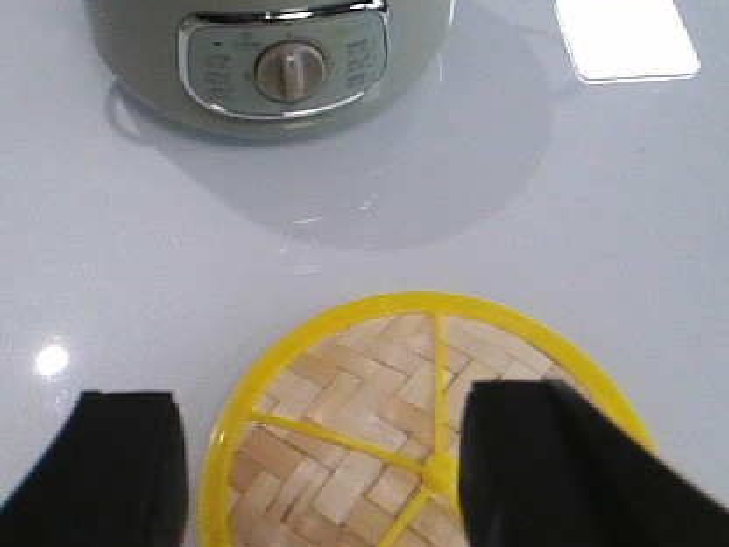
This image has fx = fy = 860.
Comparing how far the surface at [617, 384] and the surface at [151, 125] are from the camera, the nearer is the surface at [617, 384].
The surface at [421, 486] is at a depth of 401 millimetres.
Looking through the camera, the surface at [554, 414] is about 110 millimetres away.
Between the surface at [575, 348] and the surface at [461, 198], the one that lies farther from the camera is the surface at [461, 198].
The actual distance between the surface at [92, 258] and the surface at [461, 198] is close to 229 millimetres.
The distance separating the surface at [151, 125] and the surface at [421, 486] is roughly 302 millimetres.
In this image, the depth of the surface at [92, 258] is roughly 503 millimetres.
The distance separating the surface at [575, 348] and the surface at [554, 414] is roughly 370 millimetres.
